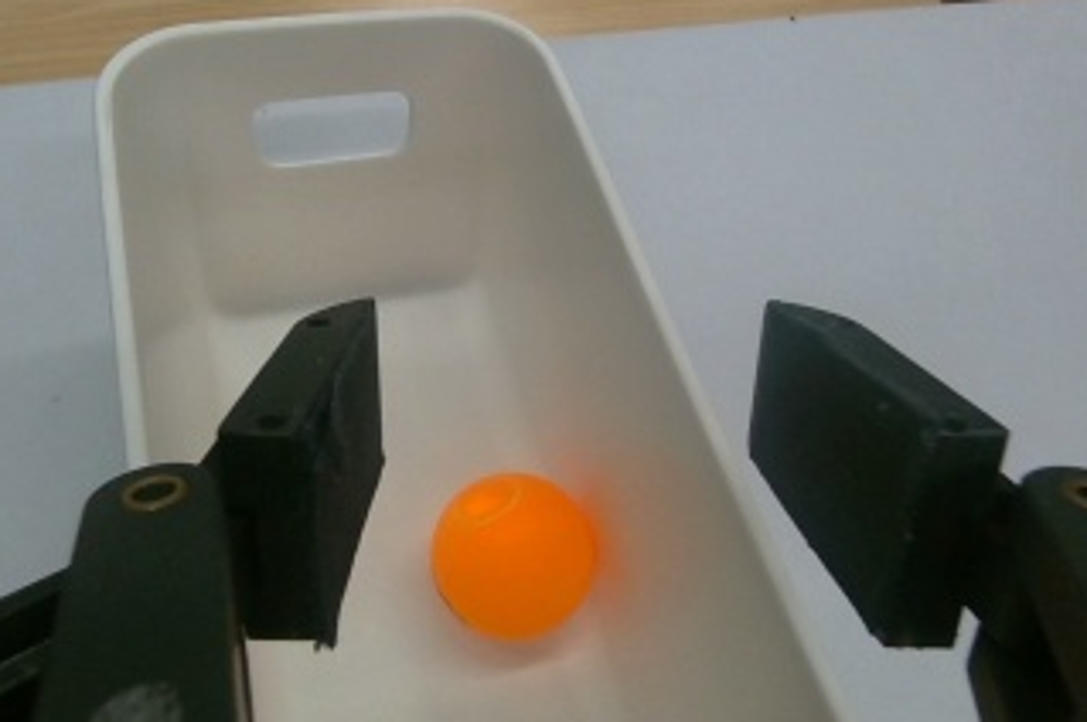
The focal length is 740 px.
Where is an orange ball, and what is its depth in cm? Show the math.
Pixel: (516, 556)
Edges: (445, 514), (588, 600)
Size in the image = √((588 − 445)² + (600 − 514)²) = 167 px
True size ≈ 4.4 cm
Depth = focal length × true size ÷ size in the image = 740 × 4.4 ÷ 167 = 19.5 cm
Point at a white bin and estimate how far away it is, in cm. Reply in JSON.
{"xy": [182, 158], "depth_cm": 18.5}
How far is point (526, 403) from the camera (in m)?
0.233
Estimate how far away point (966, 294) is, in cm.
28.7
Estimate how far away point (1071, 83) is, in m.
0.364
